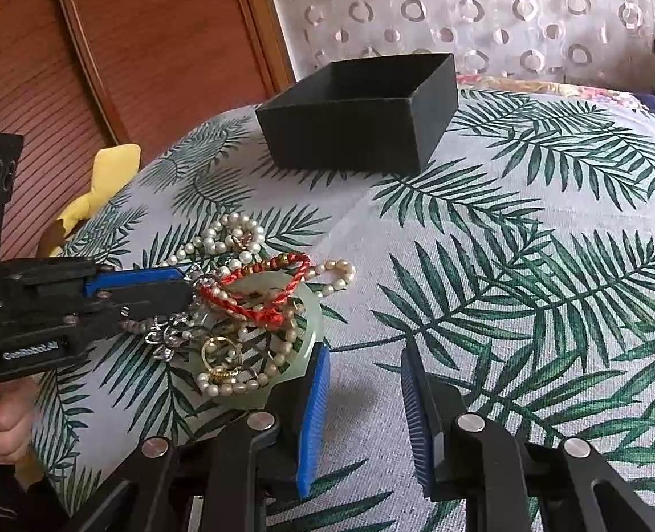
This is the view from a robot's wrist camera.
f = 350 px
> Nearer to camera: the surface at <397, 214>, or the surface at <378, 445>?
the surface at <378, 445>
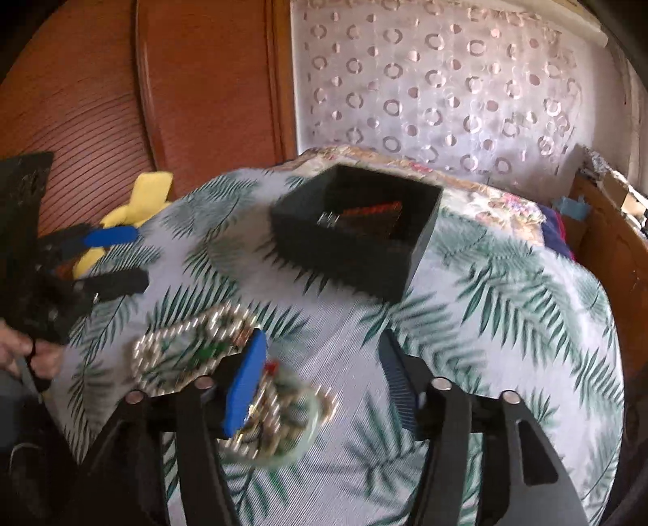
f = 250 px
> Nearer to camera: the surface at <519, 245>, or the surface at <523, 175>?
the surface at <519, 245>
